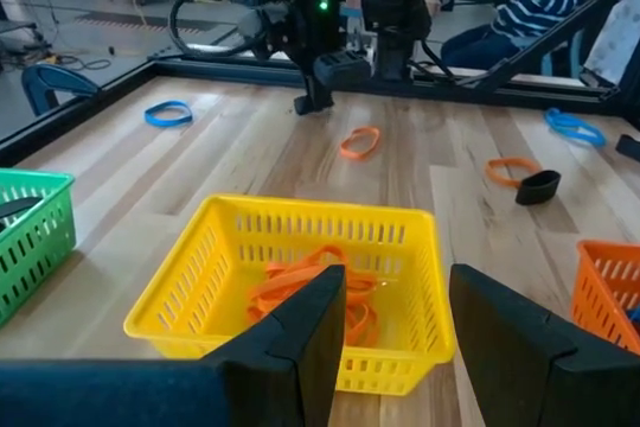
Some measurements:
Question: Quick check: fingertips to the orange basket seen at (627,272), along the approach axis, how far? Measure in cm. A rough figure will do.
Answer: 13 cm.

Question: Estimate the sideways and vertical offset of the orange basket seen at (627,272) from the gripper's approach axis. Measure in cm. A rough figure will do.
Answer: Right 16 cm, down 6 cm.

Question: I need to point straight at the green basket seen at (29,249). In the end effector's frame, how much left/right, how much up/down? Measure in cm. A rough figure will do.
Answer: Left 22 cm, down 5 cm.

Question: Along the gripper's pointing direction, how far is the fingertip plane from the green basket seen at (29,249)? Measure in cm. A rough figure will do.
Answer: 12 cm.

